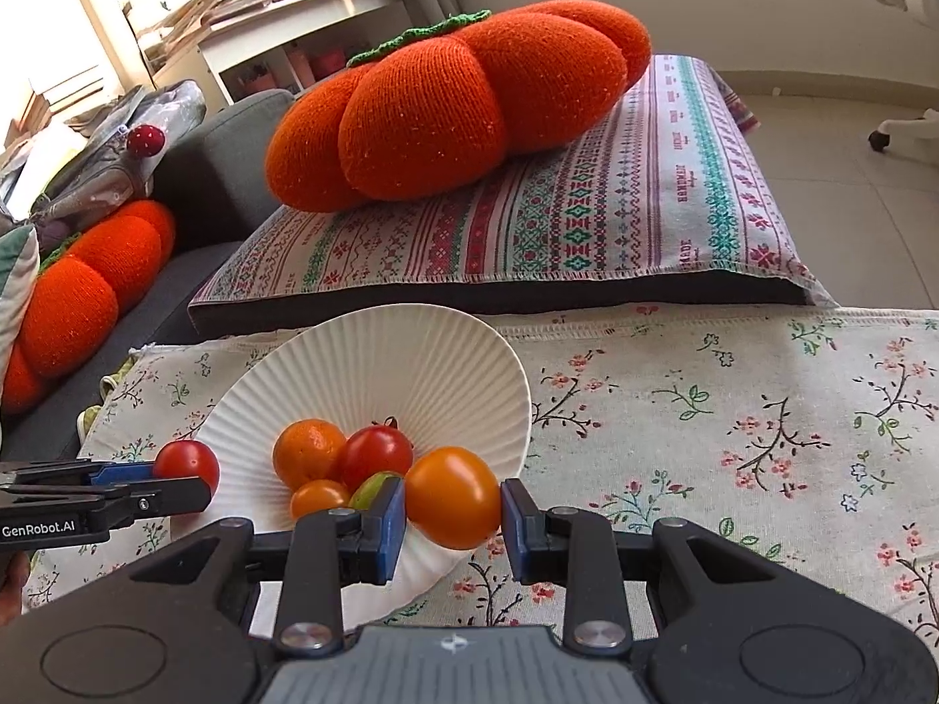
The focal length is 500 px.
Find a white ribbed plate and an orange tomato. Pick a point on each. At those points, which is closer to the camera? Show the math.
White ribbed plate: pixel (435, 369), depth ≈ 28.4 cm
Orange tomato: pixel (450, 489), depth ≈ 13.5 cm
Compare the depths: 13.5 < 28.4
Answer: orange tomato
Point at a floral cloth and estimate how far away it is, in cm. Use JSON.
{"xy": [828, 441], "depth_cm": 19.0}
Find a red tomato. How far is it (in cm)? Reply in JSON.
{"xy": [180, 459], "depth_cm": 22.9}
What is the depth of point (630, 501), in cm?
21.7
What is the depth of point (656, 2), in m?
1.29
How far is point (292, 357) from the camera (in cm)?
32.3
